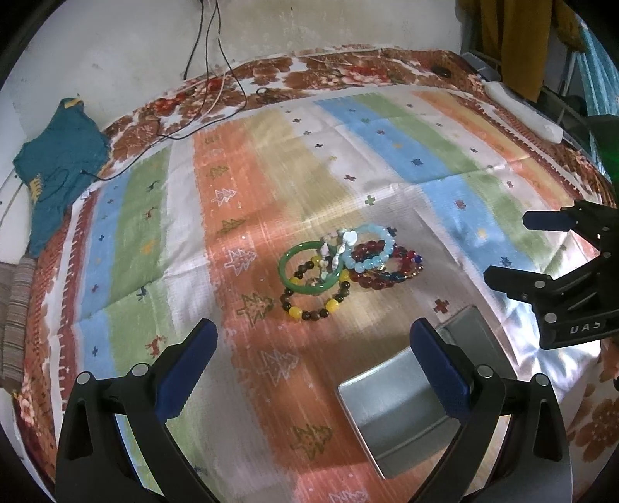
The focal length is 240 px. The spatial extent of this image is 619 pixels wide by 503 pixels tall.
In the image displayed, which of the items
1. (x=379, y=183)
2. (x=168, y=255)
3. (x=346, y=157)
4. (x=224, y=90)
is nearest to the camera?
(x=168, y=255)

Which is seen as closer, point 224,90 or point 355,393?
point 355,393

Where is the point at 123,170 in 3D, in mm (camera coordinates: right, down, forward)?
(-500, -224, 444)

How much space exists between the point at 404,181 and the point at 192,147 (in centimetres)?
43.7

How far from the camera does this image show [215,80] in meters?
0.61

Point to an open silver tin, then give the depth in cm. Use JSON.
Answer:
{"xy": [391, 410], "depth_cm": 18.3}

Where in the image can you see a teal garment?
(58, 163)

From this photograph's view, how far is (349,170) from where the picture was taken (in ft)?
1.19

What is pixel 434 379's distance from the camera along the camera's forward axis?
0.08 meters

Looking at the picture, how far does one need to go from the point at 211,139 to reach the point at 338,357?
0.49 meters

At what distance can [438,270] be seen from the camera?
0.26m

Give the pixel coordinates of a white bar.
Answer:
(522, 112)

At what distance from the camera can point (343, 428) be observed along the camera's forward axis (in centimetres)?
17.8

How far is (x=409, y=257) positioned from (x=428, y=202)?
107 mm

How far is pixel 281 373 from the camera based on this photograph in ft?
0.69

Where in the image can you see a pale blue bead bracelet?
[368,263]

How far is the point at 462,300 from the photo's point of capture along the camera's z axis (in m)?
0.24

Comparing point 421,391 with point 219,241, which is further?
point 219,241

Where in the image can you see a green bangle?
(287,271)

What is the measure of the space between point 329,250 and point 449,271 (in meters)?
0.15

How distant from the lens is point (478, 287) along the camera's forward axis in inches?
9.55

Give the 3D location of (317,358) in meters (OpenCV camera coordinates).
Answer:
(0.004, 0.102, 0.221)
